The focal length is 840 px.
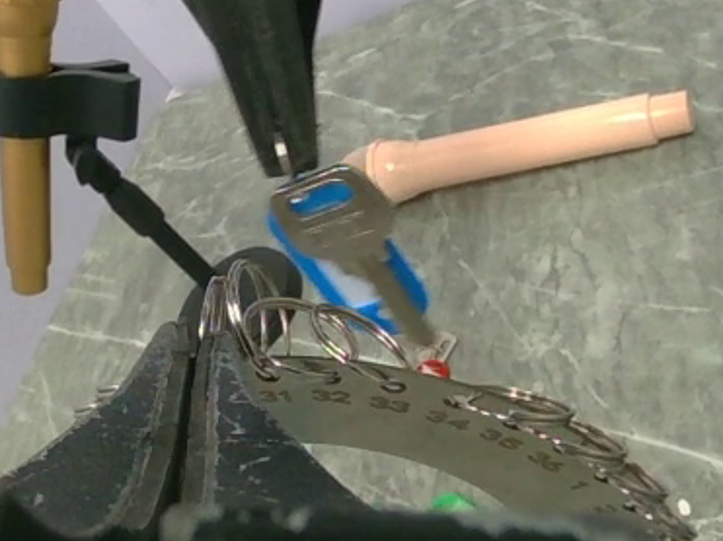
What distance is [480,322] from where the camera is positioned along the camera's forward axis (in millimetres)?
525

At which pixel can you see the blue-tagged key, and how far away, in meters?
[338,220], 0.184 meters

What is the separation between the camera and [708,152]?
20.39 inches

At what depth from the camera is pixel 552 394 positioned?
46.8 centimetres

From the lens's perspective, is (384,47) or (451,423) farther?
(384,47)

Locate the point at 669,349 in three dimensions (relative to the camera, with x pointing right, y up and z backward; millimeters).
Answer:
(153, -40, -452)

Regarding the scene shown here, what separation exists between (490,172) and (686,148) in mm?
119

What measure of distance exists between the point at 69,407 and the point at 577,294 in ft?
1.40

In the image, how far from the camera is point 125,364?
0.69m

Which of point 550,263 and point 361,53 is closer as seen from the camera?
point 550,263

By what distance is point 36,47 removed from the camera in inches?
18.84

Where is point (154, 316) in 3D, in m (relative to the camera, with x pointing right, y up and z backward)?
(-0.179, -0.040, -0.710)

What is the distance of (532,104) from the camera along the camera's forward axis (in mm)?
628

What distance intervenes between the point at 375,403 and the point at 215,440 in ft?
0.23

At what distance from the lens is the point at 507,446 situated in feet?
0.56

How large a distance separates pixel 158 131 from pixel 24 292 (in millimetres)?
421

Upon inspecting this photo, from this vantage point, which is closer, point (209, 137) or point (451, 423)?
point (451, 423)

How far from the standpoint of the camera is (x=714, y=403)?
42.2cm
